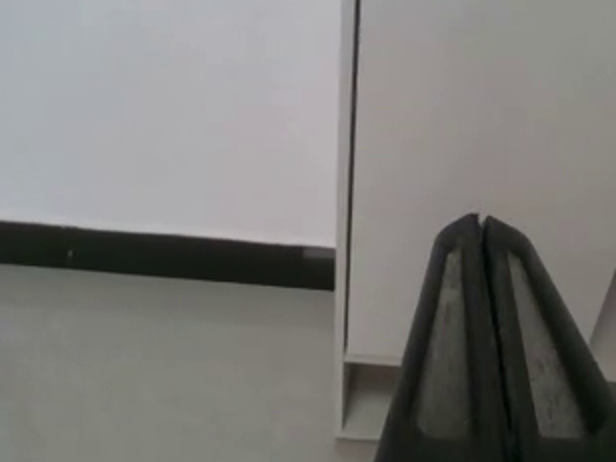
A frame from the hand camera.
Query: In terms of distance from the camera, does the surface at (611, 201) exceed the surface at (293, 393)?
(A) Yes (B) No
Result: B
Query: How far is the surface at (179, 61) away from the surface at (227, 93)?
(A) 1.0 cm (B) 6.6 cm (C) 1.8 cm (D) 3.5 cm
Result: B
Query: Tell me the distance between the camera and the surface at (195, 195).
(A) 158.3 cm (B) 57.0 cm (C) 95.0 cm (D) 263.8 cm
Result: C
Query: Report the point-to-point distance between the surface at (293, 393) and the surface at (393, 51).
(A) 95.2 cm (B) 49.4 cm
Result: B
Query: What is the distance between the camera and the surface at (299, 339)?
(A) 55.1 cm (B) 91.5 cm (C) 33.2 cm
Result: B
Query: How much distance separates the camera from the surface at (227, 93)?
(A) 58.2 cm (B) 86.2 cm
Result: B
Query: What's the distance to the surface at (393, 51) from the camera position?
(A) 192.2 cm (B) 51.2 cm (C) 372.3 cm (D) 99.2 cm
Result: B
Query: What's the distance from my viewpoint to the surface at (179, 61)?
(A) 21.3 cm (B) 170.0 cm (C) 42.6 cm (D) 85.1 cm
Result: D
